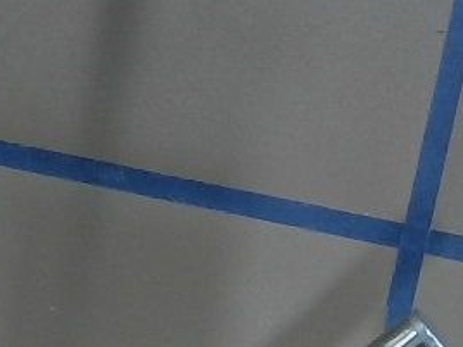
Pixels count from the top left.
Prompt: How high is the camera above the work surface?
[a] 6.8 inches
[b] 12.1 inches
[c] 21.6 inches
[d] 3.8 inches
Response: [b] 12.1 inches

